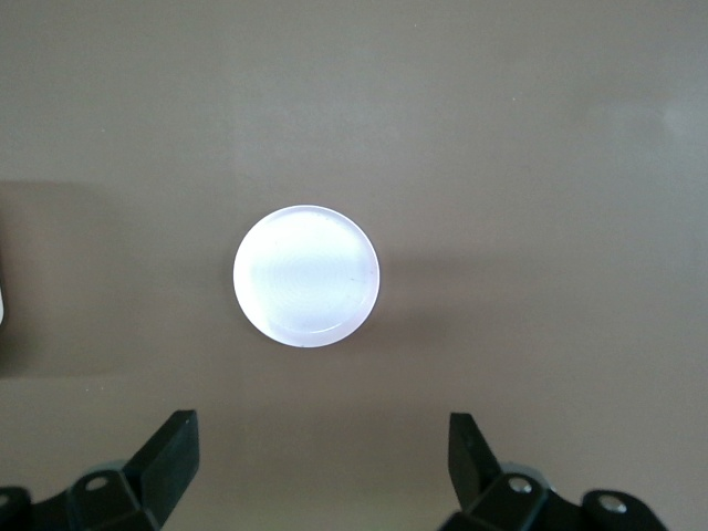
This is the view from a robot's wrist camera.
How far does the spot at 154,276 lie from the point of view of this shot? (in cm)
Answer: Its depth is about 55.4 centimetres.
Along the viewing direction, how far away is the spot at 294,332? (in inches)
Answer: 22.4 inches or so.
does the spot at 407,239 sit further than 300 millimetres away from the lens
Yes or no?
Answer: yes
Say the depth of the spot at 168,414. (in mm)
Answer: About 591 millimetres from the camera.
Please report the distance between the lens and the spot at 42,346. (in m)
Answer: I'd estimate 0.567 metres.
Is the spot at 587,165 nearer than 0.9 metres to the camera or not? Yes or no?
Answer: yes
